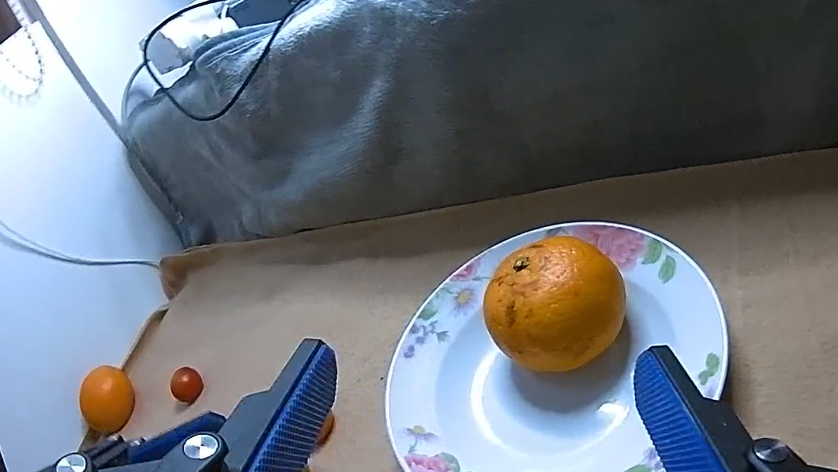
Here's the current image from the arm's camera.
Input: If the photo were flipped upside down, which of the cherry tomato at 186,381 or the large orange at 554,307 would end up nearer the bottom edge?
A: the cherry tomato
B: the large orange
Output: B
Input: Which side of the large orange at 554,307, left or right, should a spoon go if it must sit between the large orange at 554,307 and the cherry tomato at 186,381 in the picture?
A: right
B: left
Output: B
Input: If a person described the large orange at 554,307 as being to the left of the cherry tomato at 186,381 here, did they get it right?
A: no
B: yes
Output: A
